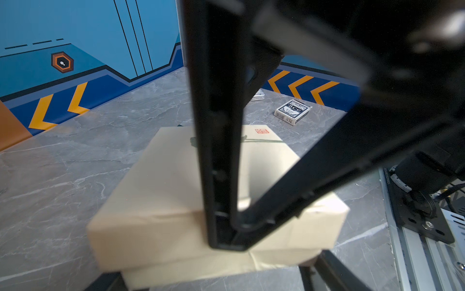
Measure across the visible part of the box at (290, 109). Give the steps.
Physical span ≈ 6.9 cm
Endpoints: (281, 105), (303, 117)
Span in pixels = √((303 − 281)² + (117 − 105)²) = 25 px
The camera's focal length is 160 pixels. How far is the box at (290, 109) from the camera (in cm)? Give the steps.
Depth = focal length × physical span / span in pixels = 160 × 6.9 / 25 = 44.2 cm
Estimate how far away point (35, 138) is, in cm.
36.9
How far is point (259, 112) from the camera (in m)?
0.490
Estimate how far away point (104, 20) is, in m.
0.458
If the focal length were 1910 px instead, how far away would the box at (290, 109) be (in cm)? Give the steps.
Depth = focal length × physical span / span in pixels = 1910 × 6.9 / 25 = 527.2 cm
